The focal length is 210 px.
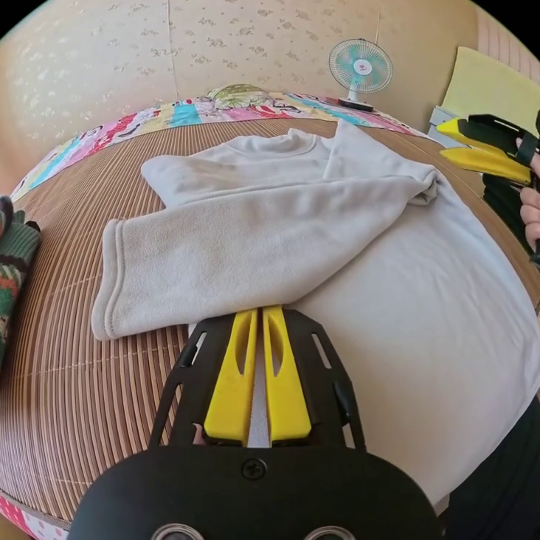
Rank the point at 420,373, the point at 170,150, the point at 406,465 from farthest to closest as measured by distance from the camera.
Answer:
the point at 170,150 → the point at 420,373 → the point at 406,465

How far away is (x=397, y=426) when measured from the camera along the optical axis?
0.10 metres

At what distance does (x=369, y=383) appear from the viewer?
0.408 ft

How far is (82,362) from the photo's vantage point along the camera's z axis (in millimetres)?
118

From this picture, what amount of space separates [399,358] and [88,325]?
0.27m

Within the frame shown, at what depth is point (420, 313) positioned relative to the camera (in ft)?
0.53

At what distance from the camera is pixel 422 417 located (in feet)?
0.35

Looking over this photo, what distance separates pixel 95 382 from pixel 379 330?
0.769 ft

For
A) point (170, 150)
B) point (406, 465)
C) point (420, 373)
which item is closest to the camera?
point (406, 465)

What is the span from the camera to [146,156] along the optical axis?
0.39m

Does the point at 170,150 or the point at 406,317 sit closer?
the point at 406,317

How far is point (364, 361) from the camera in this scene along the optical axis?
0.444ft

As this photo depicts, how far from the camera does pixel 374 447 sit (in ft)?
0.31

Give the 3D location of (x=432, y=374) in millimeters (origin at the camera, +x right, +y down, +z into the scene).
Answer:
(138, 80, 127)

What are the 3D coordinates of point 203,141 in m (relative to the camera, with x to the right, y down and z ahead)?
(-0.152, -0.314, 0.442)

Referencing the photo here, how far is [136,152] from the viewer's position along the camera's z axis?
42.3cm

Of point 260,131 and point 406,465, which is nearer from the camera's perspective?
point 406,465

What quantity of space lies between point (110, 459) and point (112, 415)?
3.4cm

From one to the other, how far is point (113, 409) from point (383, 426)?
19.7cm

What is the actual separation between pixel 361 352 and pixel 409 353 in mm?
45

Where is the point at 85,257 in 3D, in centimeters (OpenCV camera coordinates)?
(-21.8, -2.6, 19.1)

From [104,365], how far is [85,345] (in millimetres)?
32

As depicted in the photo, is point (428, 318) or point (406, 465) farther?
point (428, 318)
